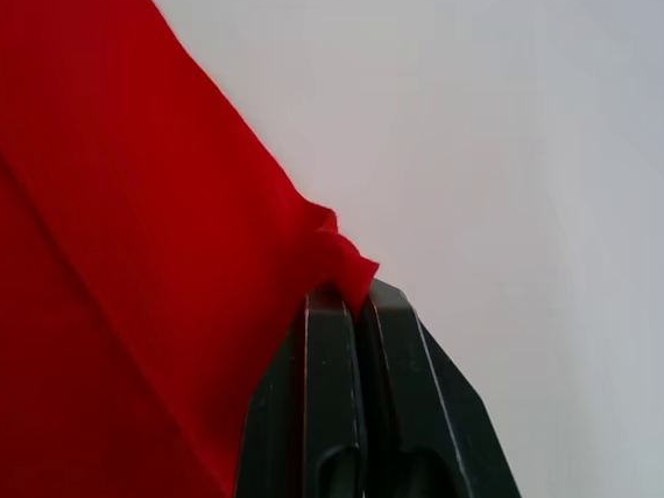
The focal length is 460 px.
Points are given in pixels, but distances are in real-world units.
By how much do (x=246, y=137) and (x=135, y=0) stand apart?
0.051 m

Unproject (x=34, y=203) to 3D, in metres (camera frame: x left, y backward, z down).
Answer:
(0.066, -0.099, -0.010)

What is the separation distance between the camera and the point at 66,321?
0.092m

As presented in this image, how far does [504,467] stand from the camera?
0.057m

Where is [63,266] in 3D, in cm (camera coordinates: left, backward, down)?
(5.7, -9.6, 0.4)

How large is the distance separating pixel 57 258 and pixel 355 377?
0.072m

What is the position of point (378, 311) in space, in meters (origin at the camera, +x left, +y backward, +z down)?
(-0.007, -0.072, 0.010)

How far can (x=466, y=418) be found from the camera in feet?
0.199

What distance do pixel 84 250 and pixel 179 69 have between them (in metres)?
0.055

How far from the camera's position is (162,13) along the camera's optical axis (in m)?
0.127

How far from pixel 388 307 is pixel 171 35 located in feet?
0.332

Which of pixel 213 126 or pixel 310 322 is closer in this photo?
pixel 310 322

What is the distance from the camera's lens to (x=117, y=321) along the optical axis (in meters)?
0.093

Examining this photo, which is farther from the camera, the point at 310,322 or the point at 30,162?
the point at 30,162

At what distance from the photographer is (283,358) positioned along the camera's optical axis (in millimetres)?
68

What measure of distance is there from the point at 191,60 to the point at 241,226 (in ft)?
0.171

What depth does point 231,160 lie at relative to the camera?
115 millimetres

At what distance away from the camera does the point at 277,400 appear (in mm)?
62

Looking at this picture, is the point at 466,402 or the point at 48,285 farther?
the point at 48,285

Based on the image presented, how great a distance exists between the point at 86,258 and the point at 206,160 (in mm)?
36

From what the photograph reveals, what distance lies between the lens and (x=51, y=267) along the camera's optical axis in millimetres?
96
